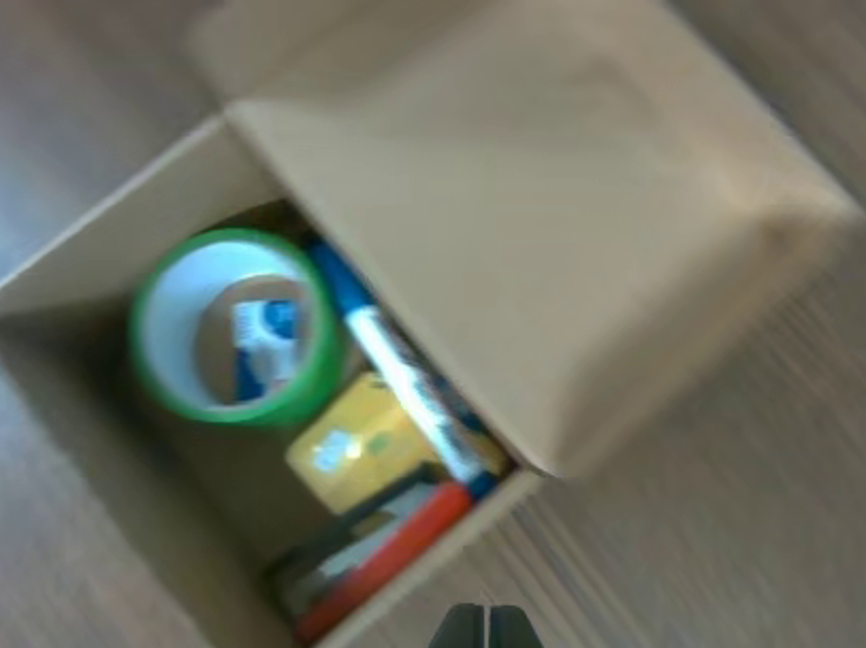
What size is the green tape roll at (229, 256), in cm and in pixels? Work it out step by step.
Real size ≈ 9.5 cm
Edge pixels: (131, 327), (340, 327)
Apparent size = 340 − 131 = 209 px
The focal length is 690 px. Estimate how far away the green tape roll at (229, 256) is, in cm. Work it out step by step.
Distance from the camera = focal length × real size ÷ apparent size = 690 × 9.5 ÷ 209 = 31.4 cm
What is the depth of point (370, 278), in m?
0.269
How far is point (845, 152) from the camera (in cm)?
37.4
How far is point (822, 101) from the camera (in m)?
0.378
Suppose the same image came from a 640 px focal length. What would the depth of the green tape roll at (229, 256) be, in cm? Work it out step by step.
Distance from the camera = focal length × real size ÷ apparent size = 640 × 9.5 ÷ 209 = 29.1 cm
